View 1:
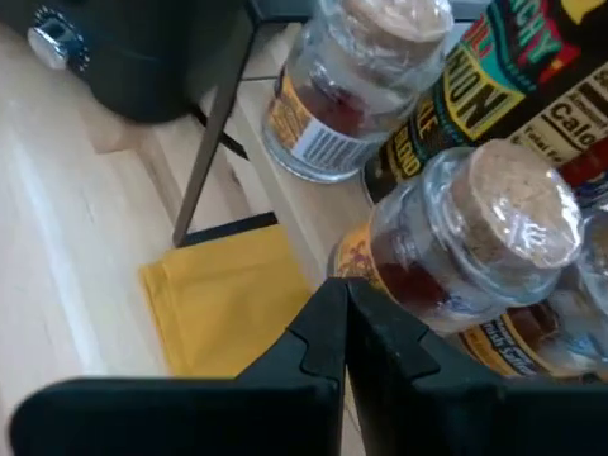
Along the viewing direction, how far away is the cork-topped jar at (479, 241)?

7.8 cm

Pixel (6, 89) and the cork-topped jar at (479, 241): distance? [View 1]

31.3 cm

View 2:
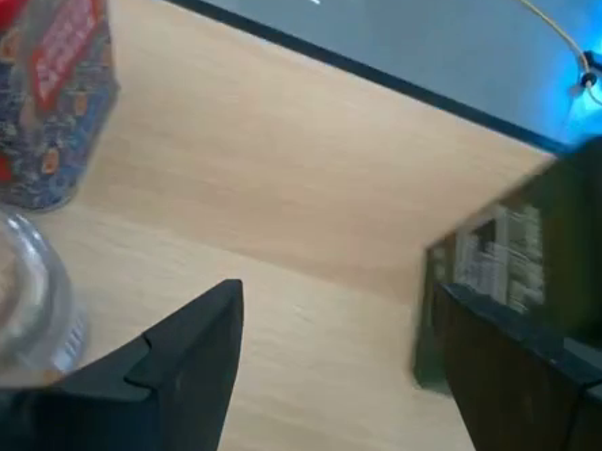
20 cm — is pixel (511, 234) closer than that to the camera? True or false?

True

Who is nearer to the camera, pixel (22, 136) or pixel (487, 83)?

Pixel (22, 136)

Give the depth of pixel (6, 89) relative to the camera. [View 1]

26.9 cm

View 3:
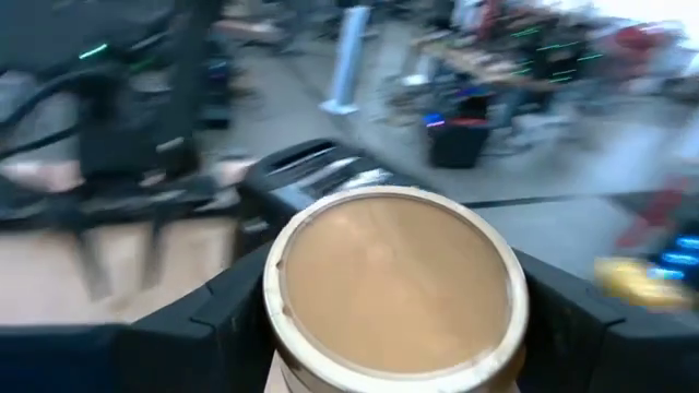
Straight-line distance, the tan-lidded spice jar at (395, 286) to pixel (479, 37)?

376.8 cm

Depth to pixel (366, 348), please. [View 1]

7.9 cm

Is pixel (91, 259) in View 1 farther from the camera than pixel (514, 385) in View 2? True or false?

True

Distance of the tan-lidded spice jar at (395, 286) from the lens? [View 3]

8.4 cm

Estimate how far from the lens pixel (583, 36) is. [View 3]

331.0 cm

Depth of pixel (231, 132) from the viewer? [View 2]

17.5 cm

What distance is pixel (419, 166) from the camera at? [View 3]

271.8 cm

